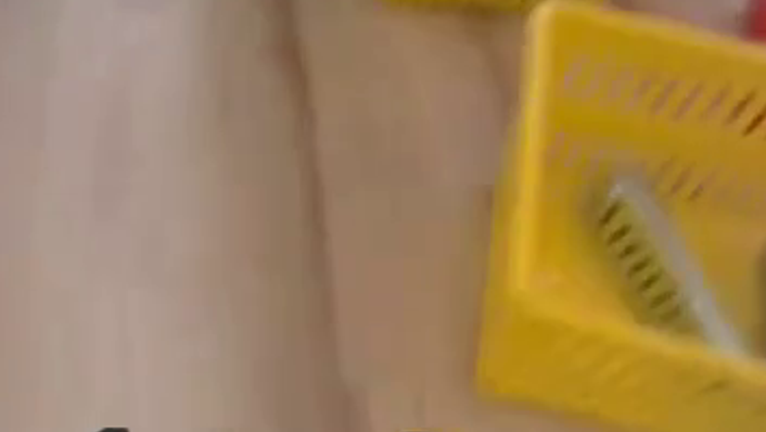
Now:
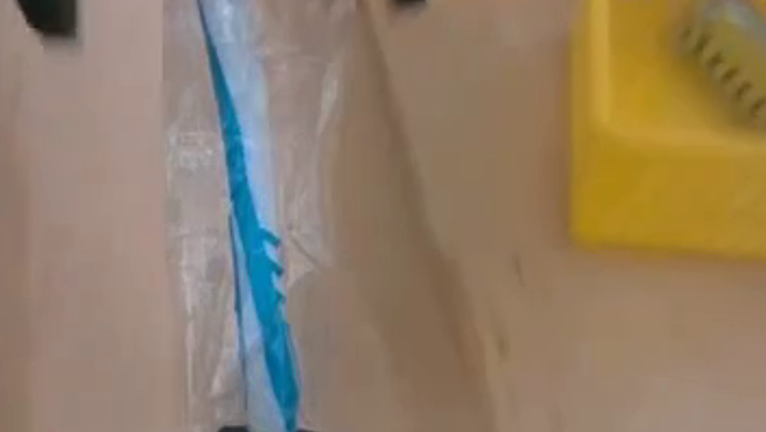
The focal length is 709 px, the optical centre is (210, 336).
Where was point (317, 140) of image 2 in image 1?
[243, 240]
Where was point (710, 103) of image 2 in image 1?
[608, 276]
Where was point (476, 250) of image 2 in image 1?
[380, 380]
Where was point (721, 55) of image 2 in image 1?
[623, 231]
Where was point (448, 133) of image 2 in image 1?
[370, 258]
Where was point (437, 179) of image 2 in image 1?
[353, 301]
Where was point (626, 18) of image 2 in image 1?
[546, 181]
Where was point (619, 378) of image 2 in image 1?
out of view
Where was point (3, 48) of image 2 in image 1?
out of view
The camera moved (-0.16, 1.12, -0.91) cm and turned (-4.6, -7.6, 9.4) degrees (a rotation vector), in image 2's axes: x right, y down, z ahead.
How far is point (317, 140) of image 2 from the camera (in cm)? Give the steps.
Match in image 1: (243, 240)
Lens distortion: small
Without the rotation = (243, 240) rotated by (4.6, 7.6, -9.4) degrees = (318, 168)
Disparity in y = 168 − 140 = 28 px
Pixels from centre = 168 − 336 = -168 px
Depth = (focal length × move down − pixels from centre × move ahead) / disparity = (709 × 1.12 − (-168) × (-0.91)) / 28 = (794.08 − 152.88) / 28 = 641.2 / 28 = 22.9 cm
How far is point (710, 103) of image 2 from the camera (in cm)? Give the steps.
Match in image 1: (608, 276)
Lens distortion: too large to triangulate
Depth ≈ 21.1 cm
